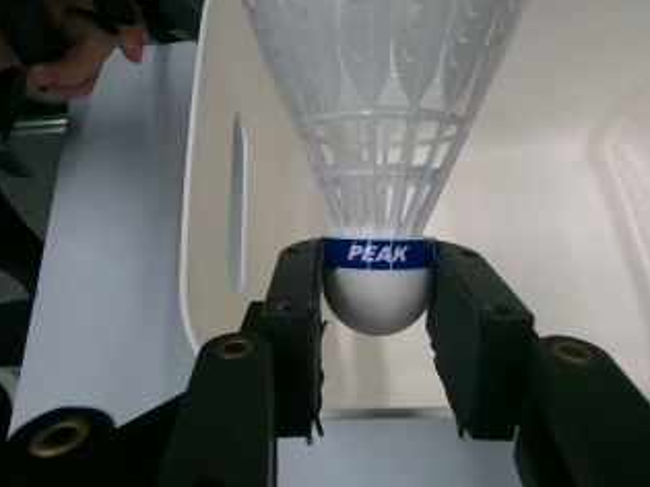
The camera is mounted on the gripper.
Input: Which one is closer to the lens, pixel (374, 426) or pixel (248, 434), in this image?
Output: Pixel (248, 434), I think.
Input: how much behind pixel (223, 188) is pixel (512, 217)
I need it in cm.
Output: Pixel (512, 217) sits 11.5 cm further back.
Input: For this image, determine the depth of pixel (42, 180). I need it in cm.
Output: Pixel (42, 180) sits about 112.4 cm away.
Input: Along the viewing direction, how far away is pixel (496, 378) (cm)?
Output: 7.4 cm from the camera.
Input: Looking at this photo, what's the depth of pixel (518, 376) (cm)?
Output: Pixel (518, 376) sits about 7.4 cm away.
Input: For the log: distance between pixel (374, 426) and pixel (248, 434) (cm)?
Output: About 21.1 cm, straight-line.
